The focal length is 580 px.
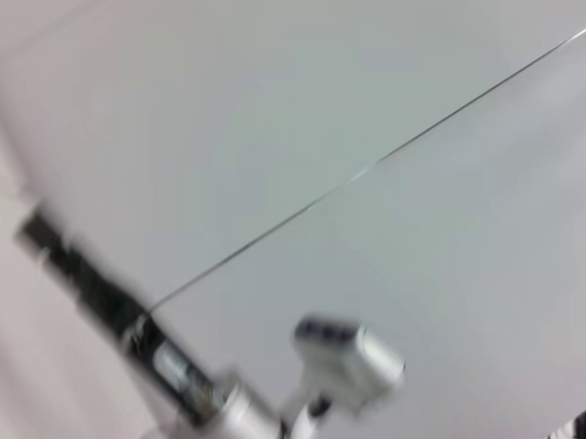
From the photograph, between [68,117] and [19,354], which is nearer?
[19,354]

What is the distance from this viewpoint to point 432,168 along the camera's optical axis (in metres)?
0.672

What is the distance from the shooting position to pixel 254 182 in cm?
67.1

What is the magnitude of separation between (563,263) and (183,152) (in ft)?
1.492

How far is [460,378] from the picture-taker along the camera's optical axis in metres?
0.671

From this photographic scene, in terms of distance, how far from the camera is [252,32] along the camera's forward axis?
671mm

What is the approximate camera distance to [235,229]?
670 mm

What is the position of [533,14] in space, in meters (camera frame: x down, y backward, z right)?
(-0.235, -0.675, 0.275)

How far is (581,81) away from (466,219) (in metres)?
0.207

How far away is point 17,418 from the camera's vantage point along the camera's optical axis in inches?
15.81

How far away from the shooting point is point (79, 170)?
26.50 inches

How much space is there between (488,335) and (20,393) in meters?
0.489

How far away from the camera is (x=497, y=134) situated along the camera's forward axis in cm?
67.5

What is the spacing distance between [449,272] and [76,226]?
1.415 feet

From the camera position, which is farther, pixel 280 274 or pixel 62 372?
pixel 280 274

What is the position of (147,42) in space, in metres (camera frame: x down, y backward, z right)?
(-0.204, -0.674, -0.166)

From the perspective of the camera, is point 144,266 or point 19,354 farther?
point 144,266

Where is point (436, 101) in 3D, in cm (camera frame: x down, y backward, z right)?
(-13.5, -67.2, 16.4)

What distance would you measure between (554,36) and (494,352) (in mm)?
369

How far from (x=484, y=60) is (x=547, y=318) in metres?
0.304

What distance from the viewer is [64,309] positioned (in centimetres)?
56.2
